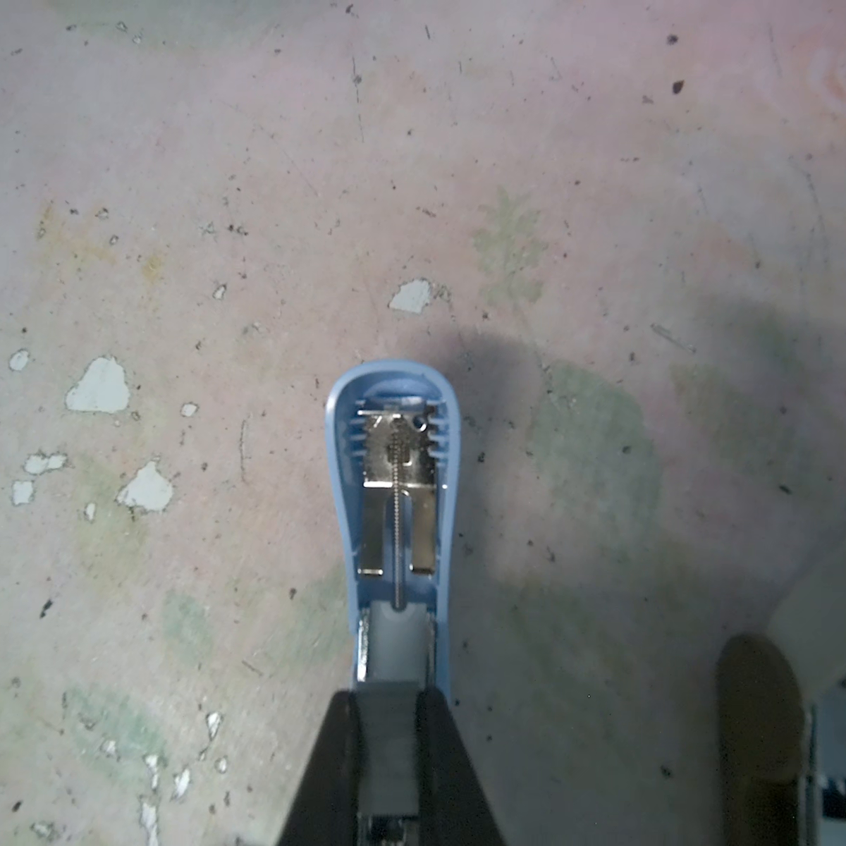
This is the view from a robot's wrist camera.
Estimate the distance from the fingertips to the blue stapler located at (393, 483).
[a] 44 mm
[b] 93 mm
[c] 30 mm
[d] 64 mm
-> [a]
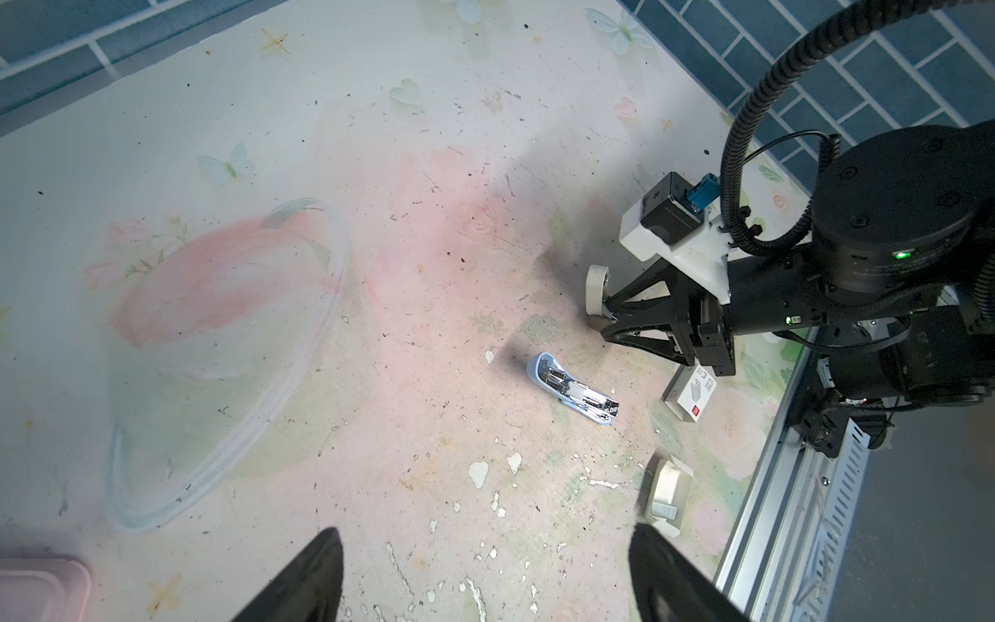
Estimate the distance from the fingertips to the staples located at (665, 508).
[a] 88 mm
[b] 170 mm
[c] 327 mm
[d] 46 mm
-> [c]
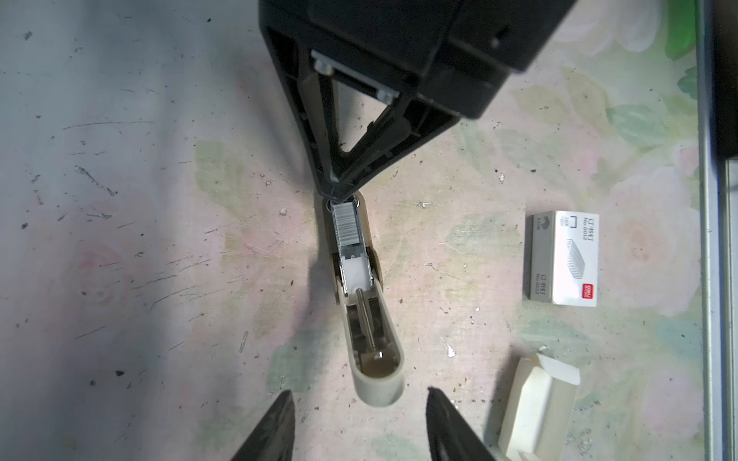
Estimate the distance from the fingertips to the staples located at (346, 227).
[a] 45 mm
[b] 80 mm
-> [b]
